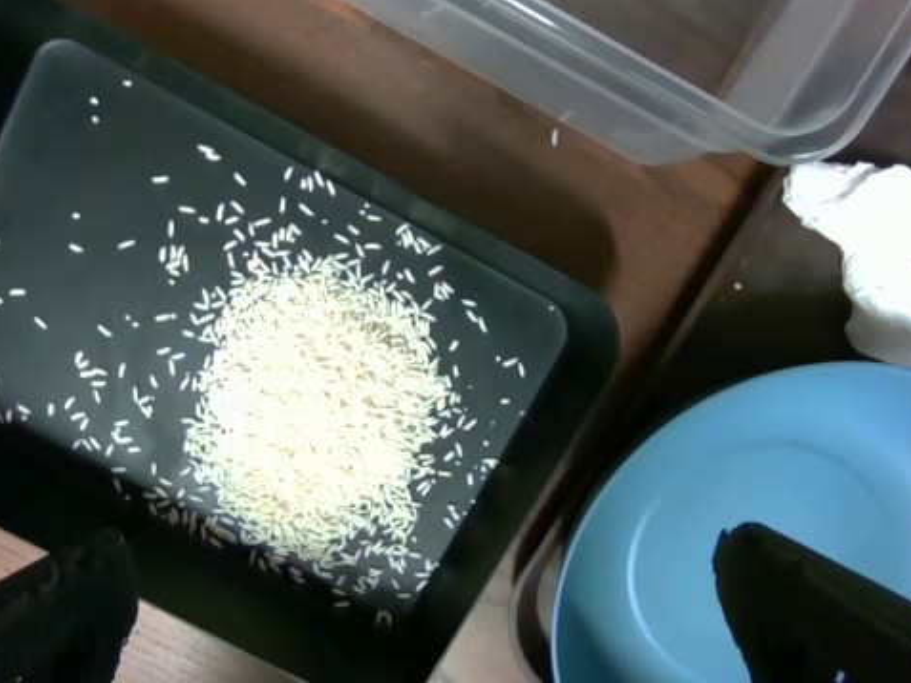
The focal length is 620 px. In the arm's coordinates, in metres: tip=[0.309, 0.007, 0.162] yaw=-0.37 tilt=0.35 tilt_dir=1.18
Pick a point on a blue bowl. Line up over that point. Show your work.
Blue bowl: at (860, 455)
Spot straight below the gripper: (416, 377)
Gap right in the picture: about 0.186 m
Gap up in the picture: about -0.030 m
Picture right, in the arm's axes = (cos(yaw), sin(yaw)) = (cos(-0.37), sin(-0.37)) = (0.932, -0.362)
Picture up, in the arm's axes = (-sin(yaw), cos(yaw)) = (0.362, 0.932)
Move = gap right * picture right + gap up * picture up = 0.186 * (0.932, -0.362) + (-0.030) * (0.362, 0.932) = (0.162, -0.095) m
Goal = tip + move = (0.309, 0.007) + (0.162, -0.095) = (0.471, -0.088) m
Length of the move = sqrt(0.162^2 + (-0.095)^2) = 0.188 m
Lined up before the move (within 0.02 m)? 0.188 >= 0.02, so no
